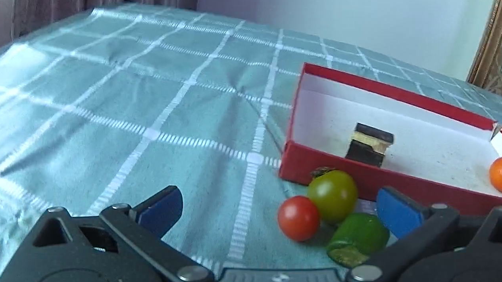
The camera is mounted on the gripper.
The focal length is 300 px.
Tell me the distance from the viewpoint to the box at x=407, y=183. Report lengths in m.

0.205 m

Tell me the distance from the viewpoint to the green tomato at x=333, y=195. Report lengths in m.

0.181 m

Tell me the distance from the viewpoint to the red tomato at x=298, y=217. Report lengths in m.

0.166 m

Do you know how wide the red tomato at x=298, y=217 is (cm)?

2.6 cm

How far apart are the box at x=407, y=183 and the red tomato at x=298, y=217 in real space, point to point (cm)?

9.4 cm

